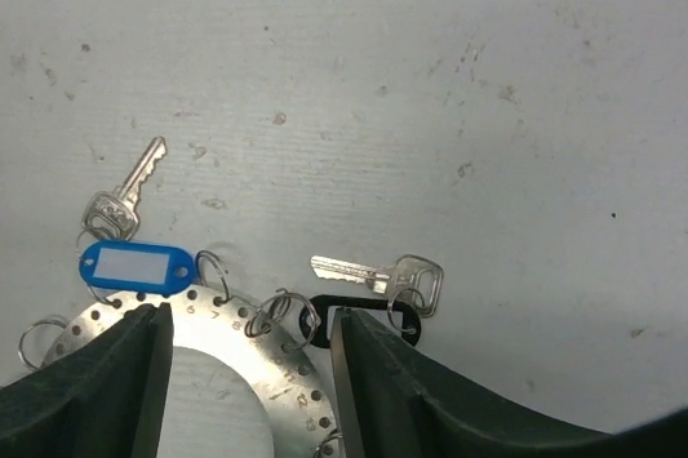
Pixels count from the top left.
Question: Working up from the photo's lower edge, would the black key tag @ x=400, y=310 be met later than the silver key @ x=111, y=209?
1) no
2) yes
Answer: 1

Question: Working up from the photo's lower edge, would the silver key @ x=111, y=209 be met sooner than the black key tag @ x=400, y=310?
1) no
2) yes
Answer: 1

Question: Does moving the blue-tagged key @ x=123, y=265 rightward, as the camera sees it, eat into the gap between it and the black key tag @ x=400, y=310?
1) yes
2) no
Answer: 1

Question: To lose sight of the blue-tagged key @ x=123, y=265 as quickly as possible by panning, which way should the camera go, left or right?
1) right
2) left
Answer: 1

Question: Quick one: tapping the silver key @ x=111, y=209 to move it farther from the black key tag @ x=400, y=310. left or right side, as seen in the image?
1) right
2) left
Answer: 1

